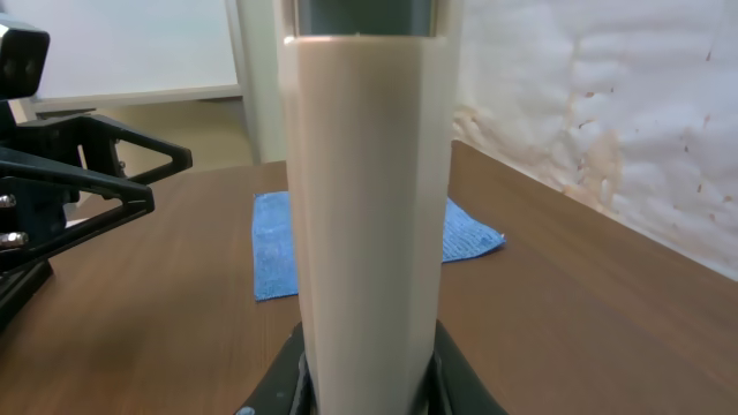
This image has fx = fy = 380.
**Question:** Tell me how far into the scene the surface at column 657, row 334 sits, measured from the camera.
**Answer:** 33.8 centimeters

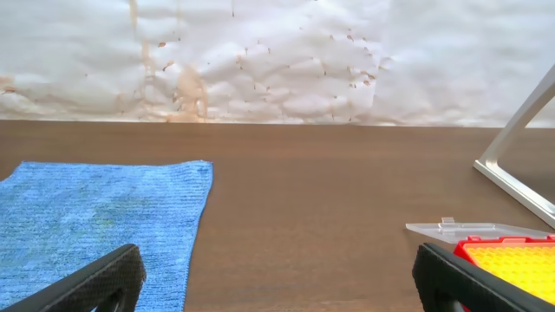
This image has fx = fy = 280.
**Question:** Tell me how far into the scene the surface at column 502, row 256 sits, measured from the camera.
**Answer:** 24.3 centimeters

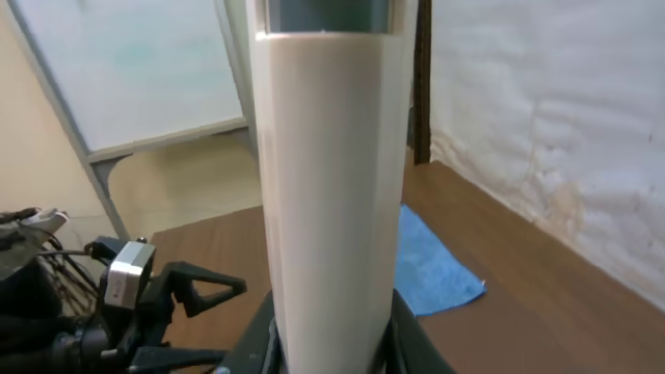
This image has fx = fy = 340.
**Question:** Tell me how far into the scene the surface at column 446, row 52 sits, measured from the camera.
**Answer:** 82.1 centimeters

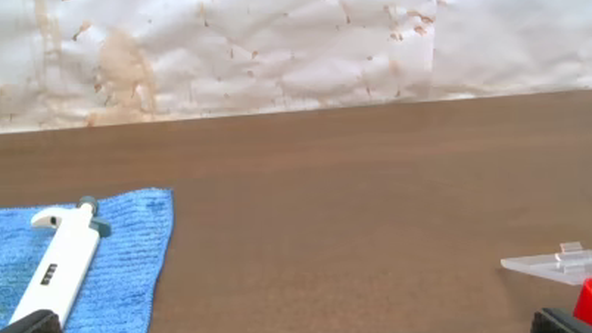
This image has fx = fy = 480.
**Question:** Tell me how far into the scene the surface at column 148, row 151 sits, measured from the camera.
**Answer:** 54.3 centimeters

